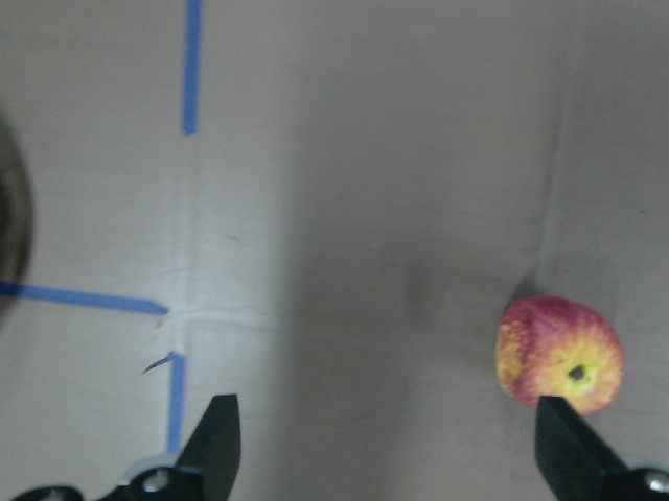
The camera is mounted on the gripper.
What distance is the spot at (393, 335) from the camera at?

32.3 centimeters

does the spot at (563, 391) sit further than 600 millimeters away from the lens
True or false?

false

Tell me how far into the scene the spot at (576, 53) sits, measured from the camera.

29.0 centimeters

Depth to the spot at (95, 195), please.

30.8 centimeters

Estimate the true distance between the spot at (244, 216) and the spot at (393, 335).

12.4 centimeters

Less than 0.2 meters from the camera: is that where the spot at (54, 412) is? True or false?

false

